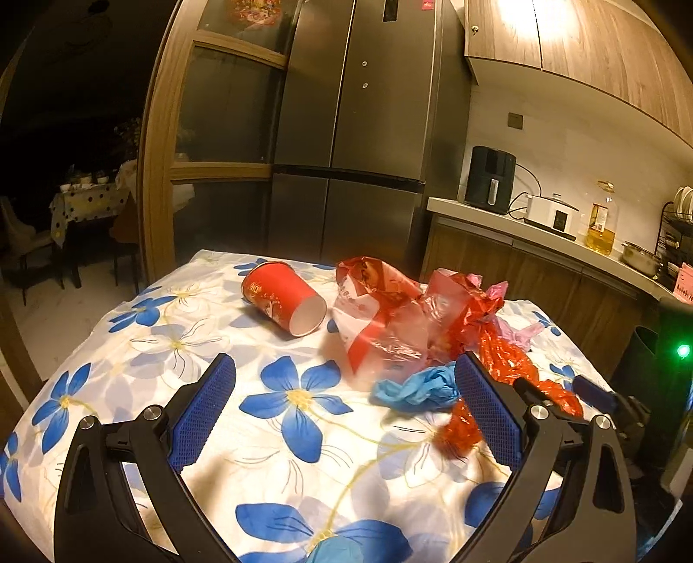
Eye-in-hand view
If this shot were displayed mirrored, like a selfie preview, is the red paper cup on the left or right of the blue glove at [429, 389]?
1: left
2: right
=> 2
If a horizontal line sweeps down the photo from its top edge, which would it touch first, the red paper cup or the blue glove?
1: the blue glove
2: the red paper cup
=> 2
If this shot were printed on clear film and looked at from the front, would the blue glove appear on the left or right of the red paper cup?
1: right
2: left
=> 1
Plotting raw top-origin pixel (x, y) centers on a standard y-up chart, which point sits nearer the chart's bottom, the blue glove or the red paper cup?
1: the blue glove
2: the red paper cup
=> 2
